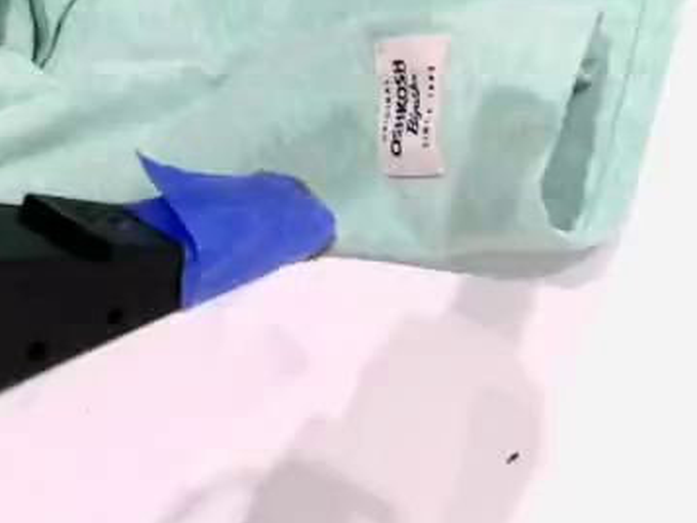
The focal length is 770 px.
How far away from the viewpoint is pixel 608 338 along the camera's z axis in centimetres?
12.0

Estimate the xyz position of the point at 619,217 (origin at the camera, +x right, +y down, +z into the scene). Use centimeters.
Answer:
(4.1, -0.7, 11.7)

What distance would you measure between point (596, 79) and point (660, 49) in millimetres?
11

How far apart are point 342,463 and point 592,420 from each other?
52 mm

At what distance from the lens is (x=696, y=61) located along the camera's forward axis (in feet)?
0.372

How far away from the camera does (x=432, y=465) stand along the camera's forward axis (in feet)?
0.453

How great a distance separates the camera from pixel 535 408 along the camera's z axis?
0.414 ft

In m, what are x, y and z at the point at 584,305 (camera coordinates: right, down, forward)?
(0.038, 0.007, 0.122)

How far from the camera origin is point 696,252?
113 millimetres

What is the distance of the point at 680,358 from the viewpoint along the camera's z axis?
0.370 feet

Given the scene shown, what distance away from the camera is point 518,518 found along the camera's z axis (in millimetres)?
127

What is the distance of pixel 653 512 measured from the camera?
0.373 feet

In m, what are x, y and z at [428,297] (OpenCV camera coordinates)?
(0.015, 0.007, 0.140)

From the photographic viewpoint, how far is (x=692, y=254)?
113 millimetres
